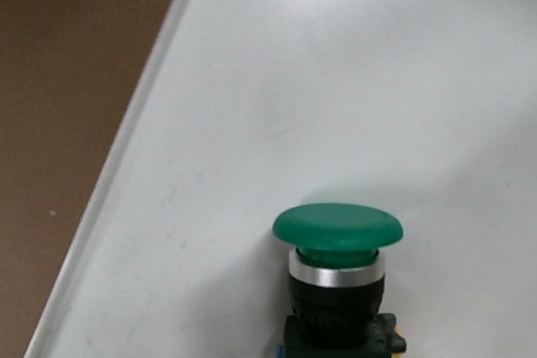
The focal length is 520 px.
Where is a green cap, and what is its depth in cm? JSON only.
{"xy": [334, 235], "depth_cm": 14.7}
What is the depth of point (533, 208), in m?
0.179
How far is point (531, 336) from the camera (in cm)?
18.7
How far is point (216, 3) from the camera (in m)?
0.160
